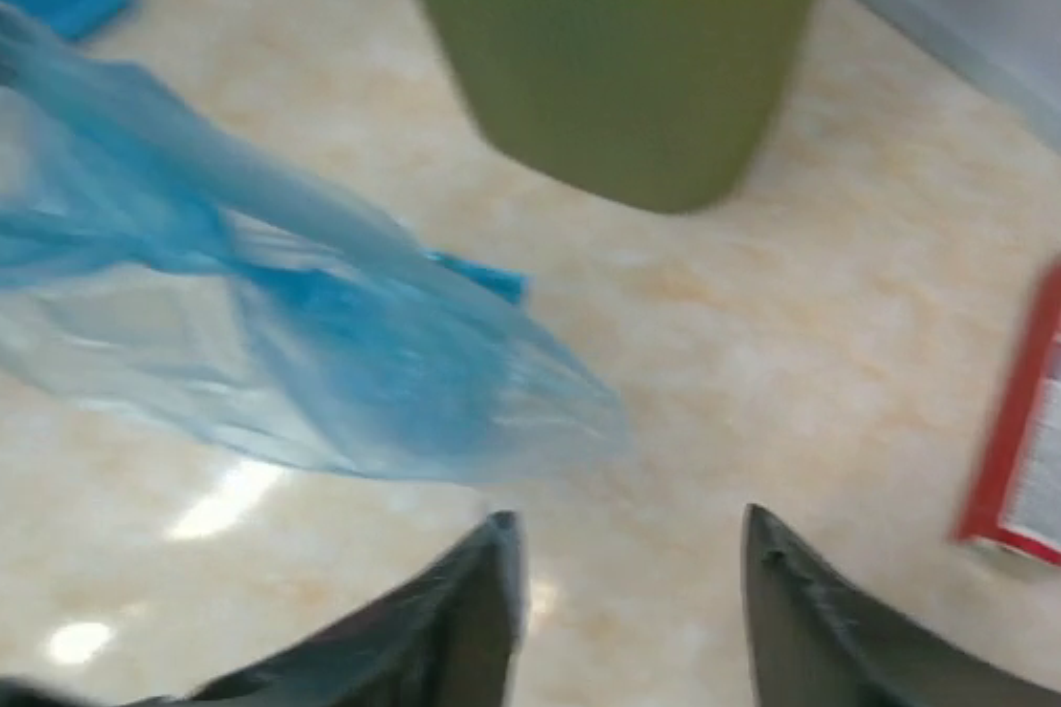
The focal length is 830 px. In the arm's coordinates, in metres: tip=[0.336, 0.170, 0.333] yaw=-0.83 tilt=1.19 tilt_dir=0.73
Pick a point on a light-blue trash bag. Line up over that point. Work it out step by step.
Light-blue trash bag: pixel (185, 284)
Going straight down, the gripper lands at: (617, 635)
Offset right in the picture ≈ -0.122 m
Offset up in the picture ≈ 0.077 m
Picture right, in the arm's axes = (cos(yaw), sin(yaw)) = (cos(-0.83), sin(-0.83)) = (0.675, -0.738)
Picture up, in the arm's axes = (-sin(yaw), cos(yaw)) = (0.738, 0.675)
Move = offset right × picture right + offset up × picture up = -0.122 × (0.675, -0.738) + 0.077 × (0.738, 0.675) = (-0.026, 0.142) m
Goal = tip + move = (0.336, 0.170) + (-0.026, 0.142) = (0.310, 0.312) m
Length of the move = √((-0.026)² + 0.142²) = 0.144 m
Lined up to begin with (within 0.02 m)? 0.144 ≥ 0.02, so no
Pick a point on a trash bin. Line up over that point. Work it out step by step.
Trash bin: pixel (619, 43)
Going straight down, the gripper lands at: (617, 635)
Offset right in the picture ≈ -0.005 m
Offset up in the picture ≈ 0.247 m
Picture right, in the arm's axes = (cos(yaw), sin(yaw)) = (cos(-0.83), sin(-0.83)) = (0.675, -0.738)
Picture up, in the arm's axes = (-sin(yaw), cos(yaw)) = (0.738, 0.675)
Move = offset right × picture right + offset up × picture up = -0.005 × (0.675, -0.738) + 0.247 × (0.738, 0.675) = (0.179, 0.170) m
Goal = tip + move = (0.336, 0.170) + (0.179, 0.170) = (0.515, 0.340) m
Length of the move = √(0.179² + 0.170²) = 0.247 m
Lined up to begin with (within 0.02 m)? 0.247 ≥ 0.02, so no
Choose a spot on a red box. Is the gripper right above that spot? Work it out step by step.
Red box: pixel (1047, 447)
Going straight down, the gripper lands at: (617, 635)
Offset right in the picture ≈ 0.225 m
Offset up in the picture ≈ 0.094 m
Picture right, in the arm's axes = (cos(yaw), sin(yaw)) = (cos(-0.83), sin(-0.83)) = (0.675, -0.738)
Picture up, in the arm's axes = (-sin(yaw), cos(yaw)) = (0.738, 0.675)
Move = offset right × picture right + offset up × picture up = 0.225 × (0.675, -0.738) + 0.094 × (0.738, 0.675) = (0.221, -0.103) m
Goal = tip + move = (0.336, 0.170) + (0.221, -0.103) = (0.557, 0.067) m
Length of the move = √(0.221² + (-0.103)²) = 0.244 m
Lined up (within 0.02 m)? 0.244 ≥ 0.02, so no
